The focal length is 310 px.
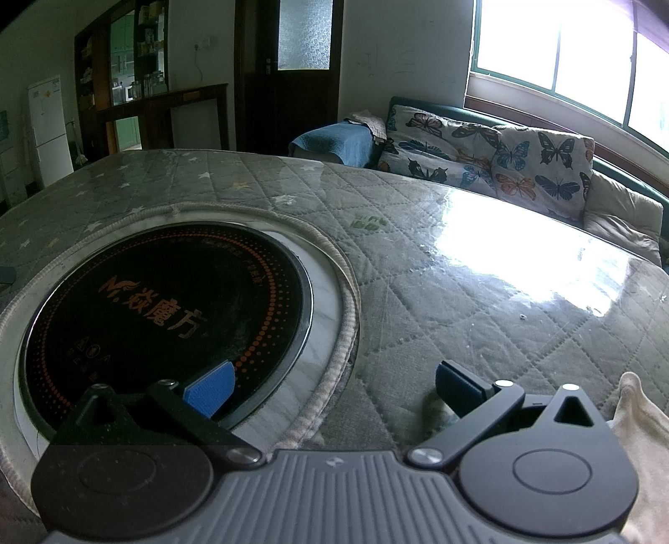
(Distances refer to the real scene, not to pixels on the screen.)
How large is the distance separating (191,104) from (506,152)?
246.3 cm

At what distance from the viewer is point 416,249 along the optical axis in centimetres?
26.6

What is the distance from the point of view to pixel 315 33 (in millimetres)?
1787

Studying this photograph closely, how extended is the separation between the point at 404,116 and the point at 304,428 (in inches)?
68.14

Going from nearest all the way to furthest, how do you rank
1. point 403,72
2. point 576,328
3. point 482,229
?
point 576,328 < point 482,229 < point 403,72

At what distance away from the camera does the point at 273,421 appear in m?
0.140

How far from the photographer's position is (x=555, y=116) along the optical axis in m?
1.612

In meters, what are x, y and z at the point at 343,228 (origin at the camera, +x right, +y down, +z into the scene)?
(0.007, -0.061, 0.289)

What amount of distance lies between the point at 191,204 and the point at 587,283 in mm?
439

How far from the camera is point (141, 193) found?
14.04 inches

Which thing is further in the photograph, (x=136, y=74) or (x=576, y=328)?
(x=136, y=74)

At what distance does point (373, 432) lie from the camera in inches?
5.41

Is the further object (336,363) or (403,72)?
(403,72)

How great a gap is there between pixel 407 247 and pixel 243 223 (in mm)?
157

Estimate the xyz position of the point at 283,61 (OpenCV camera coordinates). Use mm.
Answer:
(-429, -1899, 2011)

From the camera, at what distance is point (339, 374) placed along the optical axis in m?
0.162

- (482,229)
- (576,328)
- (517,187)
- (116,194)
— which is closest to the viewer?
(576,328)

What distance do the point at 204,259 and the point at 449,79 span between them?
1895 mm

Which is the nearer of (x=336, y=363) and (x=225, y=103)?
(x=336, y=363)

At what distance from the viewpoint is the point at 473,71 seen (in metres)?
1.747

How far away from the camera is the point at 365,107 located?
1.716m

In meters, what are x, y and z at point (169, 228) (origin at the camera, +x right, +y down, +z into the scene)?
(-0.170, -0.065, 0.280)

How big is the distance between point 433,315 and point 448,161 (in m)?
1.439
